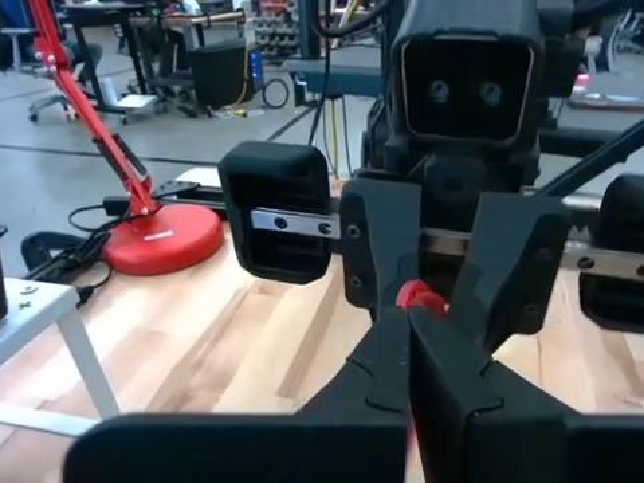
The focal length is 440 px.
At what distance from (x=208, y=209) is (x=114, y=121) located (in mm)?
4279

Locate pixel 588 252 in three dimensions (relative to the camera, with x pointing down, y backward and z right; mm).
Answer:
(4, -141, 92)

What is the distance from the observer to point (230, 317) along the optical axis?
467 mm

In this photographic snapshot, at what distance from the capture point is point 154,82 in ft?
14.885

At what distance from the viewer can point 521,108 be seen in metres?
0.141

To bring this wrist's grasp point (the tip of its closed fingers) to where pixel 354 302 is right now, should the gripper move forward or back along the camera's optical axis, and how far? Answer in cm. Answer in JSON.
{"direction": "forward", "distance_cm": 6.7}

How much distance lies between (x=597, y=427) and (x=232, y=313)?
1.501 ft

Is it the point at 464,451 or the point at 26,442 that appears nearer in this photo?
the point at 464,451

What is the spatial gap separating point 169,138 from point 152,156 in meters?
0.448

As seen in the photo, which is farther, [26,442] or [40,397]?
[40,397]

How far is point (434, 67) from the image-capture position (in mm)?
141

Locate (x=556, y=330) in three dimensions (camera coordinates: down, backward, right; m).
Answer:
(0.089, -0.408, 0.233)

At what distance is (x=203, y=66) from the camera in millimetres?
4315

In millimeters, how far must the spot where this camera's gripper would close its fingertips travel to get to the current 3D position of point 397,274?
26

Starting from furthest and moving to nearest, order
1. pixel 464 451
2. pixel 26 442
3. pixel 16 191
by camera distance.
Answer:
pixel 16 191 > pixel 26 442 > pixel 464 451

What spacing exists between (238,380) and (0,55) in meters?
5.051

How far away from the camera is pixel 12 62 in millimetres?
4252

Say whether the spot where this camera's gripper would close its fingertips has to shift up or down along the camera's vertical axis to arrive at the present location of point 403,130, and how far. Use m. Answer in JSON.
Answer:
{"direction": "up", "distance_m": 0.062}

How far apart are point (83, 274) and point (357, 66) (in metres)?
0.686

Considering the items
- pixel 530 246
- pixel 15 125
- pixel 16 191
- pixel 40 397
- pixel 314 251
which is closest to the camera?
pixel 530 246

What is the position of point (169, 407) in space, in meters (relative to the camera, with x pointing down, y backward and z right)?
(0.137, -0.372, -0.125)

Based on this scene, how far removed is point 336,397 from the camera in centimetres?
6.1

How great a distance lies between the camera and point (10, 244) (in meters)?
2.350

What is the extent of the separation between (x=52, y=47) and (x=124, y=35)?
4.550 meters

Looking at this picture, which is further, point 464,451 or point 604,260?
point 604,260

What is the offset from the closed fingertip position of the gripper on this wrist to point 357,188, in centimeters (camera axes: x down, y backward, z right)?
(-3.8, -4.1, -0.9)

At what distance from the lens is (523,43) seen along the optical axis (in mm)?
124
